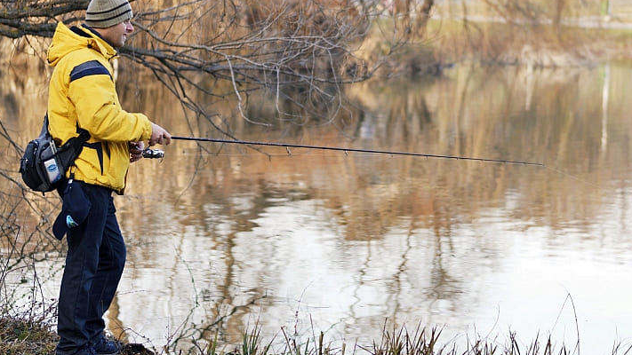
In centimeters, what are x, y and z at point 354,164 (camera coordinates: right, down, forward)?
(45, -15, 2288)

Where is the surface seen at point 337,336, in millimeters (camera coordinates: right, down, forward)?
(116, 867, 10460)

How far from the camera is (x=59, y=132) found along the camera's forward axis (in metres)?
6.78

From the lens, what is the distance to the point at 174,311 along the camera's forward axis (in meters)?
11.3

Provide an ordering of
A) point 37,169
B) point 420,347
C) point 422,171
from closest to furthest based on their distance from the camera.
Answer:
point 37,169 → point 420,347 → point 422,171

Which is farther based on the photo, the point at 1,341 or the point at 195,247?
the point at 195,247

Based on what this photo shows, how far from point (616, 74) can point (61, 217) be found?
163 ft

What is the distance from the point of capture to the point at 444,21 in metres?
51.7

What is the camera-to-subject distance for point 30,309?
28.5 ft

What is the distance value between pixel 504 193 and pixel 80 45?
12.5 meters

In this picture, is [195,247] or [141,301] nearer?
[141,301]

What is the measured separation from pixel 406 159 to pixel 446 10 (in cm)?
2763

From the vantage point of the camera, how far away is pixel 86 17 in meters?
6.96

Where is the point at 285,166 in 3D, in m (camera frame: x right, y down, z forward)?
(-0.35, -0.13, 22.48)

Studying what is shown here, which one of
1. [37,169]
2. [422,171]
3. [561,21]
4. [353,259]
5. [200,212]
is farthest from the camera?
[561,21]

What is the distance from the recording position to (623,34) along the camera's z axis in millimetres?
72186

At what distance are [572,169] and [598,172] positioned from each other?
1.42ft

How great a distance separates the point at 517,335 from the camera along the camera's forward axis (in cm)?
1056

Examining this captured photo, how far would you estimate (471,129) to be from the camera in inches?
1171

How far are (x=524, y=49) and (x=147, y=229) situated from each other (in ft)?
141

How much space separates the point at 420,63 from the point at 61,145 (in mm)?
46644

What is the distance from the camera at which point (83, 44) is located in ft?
22.2

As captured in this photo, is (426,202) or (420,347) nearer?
(420,347)
